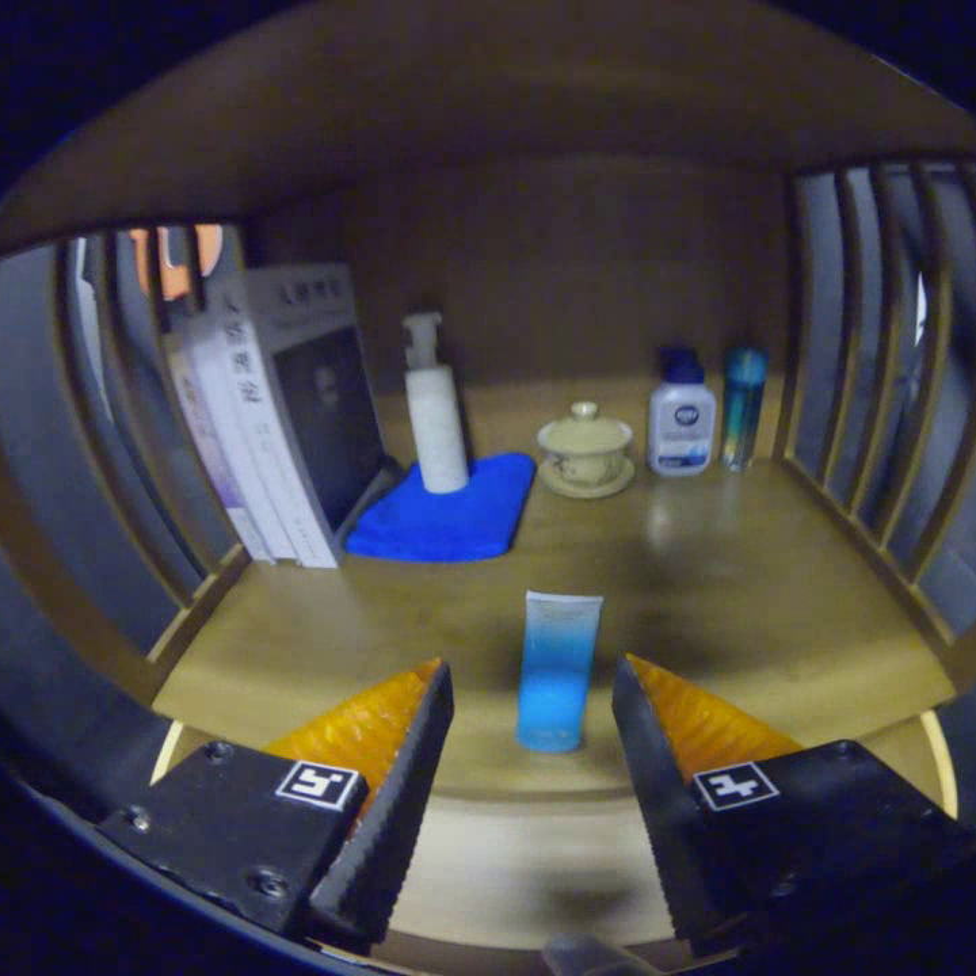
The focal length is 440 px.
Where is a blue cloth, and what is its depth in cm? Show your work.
Position in the image: (418, 526)
Endpoints: (357, 522), (523, 503)
Size in pixels = √((523 - 357)² + (522 - 503)²) = 167 px
Physical size ≈ 14.5 cm
Distance from the camera = focal length × physical size / size in pixels = 440 × 14.5 / 167 = 38.2 cm
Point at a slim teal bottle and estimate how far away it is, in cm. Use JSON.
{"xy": [743, 374], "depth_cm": 36.1}
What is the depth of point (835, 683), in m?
0.186
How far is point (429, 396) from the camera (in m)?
0.369
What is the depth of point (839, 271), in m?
0.253
